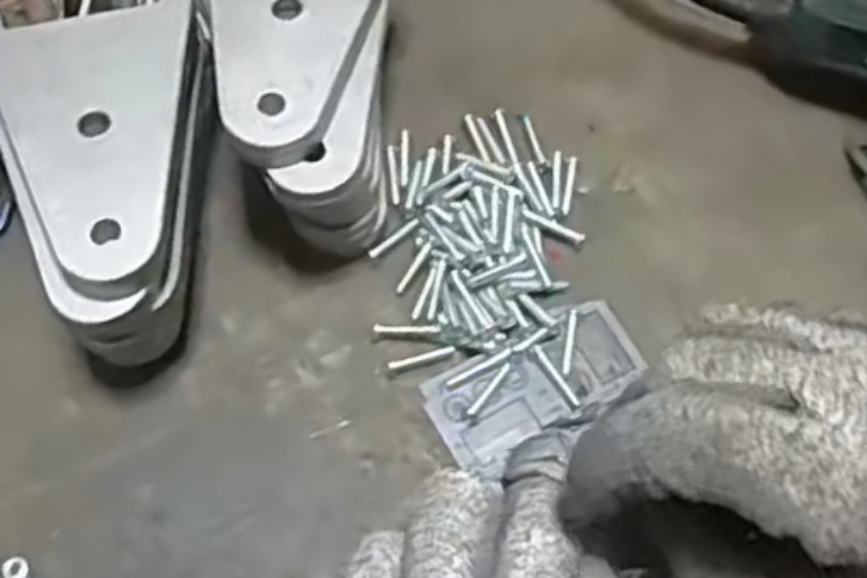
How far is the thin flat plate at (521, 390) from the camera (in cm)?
31.2
